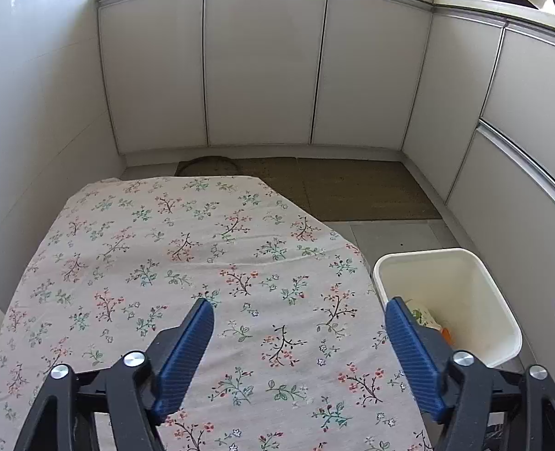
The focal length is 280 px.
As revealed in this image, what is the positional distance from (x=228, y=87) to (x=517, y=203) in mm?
955

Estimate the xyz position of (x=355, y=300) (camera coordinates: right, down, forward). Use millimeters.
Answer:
(103, 100, 360)

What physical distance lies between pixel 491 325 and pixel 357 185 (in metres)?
0.751

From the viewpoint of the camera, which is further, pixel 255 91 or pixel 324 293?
pixel 255 91

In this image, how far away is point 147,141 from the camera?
1.014m

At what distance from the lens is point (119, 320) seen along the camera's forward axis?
325mm

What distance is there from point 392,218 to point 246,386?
2.548 ft

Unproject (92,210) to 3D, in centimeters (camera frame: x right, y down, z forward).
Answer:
(-37.0, -3.2, 47.8)

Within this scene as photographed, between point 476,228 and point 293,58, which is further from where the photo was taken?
point 293,58

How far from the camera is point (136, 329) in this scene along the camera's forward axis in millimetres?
318

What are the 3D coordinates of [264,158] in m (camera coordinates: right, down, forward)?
(-0.054, -0.276, 1.141)

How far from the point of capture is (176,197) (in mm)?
502

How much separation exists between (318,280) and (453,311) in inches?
12.21

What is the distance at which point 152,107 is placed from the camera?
3.009ft

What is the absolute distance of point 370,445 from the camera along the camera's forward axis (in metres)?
0.217

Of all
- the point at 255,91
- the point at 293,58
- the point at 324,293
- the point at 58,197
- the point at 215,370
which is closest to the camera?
the point at 215,370

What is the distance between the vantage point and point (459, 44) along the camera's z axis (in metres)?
0.618

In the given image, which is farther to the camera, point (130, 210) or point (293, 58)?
point (293, 58)

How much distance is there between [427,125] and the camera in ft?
2.928

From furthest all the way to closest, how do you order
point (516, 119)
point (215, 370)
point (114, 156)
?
point (114, 156) → point (516, 119) → point (215, 370)

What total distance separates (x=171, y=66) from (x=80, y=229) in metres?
0.673

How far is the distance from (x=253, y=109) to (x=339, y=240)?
70.6cm

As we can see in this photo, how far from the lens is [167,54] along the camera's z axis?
0.791m
